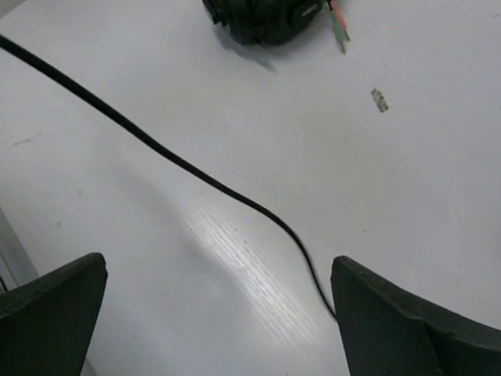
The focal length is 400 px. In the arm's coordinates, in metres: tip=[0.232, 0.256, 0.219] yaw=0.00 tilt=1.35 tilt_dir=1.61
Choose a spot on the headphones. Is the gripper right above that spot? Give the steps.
Headphones: pixel (270, 12)
Spot straight below the gripper: (276, 347)
Error right in the image ~ 0.018 m
Error up in the image ~ 0.329 m
Image right, in the arm's axes = (cos(yaw), sin(yaw)) = (cos(0.00), sin(0.00)) = (1.000, 0.000)
Image up, in the arm's axes = (-sin(yaw), cos(yaw)) = (0.000, 1.000)
Move = error right * image right + error up * image up = 0.018 * (1.000, 0.000) + 0.329 * (0.000, 1.000) = (0.018, 0.329) m
New position = tip + move = (0.232, 0.256) + (0.018, 0.329) = (0.250, 0.585) m
Distance to move = sqrt(0.018**2 + 0.329**2) = 0.329 m
Lined up (within 0.02 m)? 0.329 >= 0.02, so no
